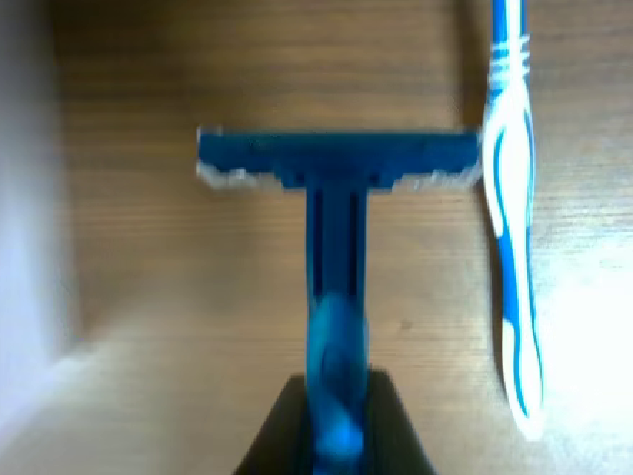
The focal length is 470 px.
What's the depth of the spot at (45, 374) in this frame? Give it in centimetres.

21.7

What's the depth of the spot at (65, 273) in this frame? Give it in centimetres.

19.3

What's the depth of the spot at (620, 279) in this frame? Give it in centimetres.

16.3

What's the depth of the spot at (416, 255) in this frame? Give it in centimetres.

17.0

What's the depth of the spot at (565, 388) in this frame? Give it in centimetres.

18.3

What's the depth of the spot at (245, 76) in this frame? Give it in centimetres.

15.3

